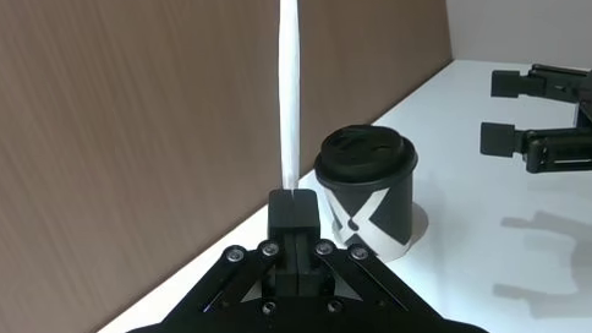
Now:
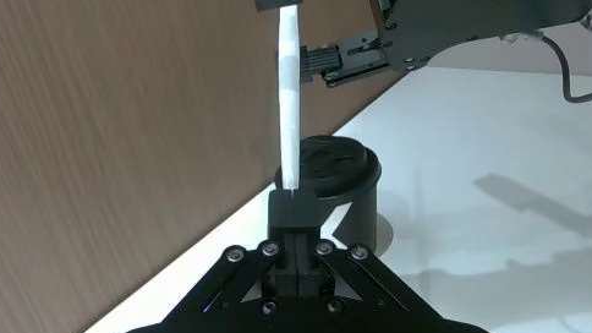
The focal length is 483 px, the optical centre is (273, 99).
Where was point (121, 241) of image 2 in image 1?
[169, 219]
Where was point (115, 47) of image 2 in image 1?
[165, 37]
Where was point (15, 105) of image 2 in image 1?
[76, 90]
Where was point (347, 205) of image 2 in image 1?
[384, 190]
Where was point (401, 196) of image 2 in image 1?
[438, 185]
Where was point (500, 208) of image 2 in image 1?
[538, 200]
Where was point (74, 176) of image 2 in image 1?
[127, 157]
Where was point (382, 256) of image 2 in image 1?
[417, 242]
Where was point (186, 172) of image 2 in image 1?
[229, 156]
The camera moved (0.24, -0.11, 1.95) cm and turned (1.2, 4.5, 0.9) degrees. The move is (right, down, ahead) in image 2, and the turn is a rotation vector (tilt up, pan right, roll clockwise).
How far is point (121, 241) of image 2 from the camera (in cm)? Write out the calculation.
Match in image 1: (169, 219)
Lens distortion: small
With the camera's turn undone = (169, 219) rotated by (-1.2, -4.5, -0.9) degrees = (130, 234)
Shift in x = 130 - 121 = 9 px, too small to triangulate
Depth by eye: about 45.2 cm
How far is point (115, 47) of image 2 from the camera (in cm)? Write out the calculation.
Match in image 1: (165, 37)
Lens distortion: small
With the camera's turn undone = (165, 37) rotated by (-1.2, -4.5, -0.9) degrees = (124, 48)
Shift in x = 124 - 115 = 9 px, too small to triangulate
Depth by eye: about 42.7 cm
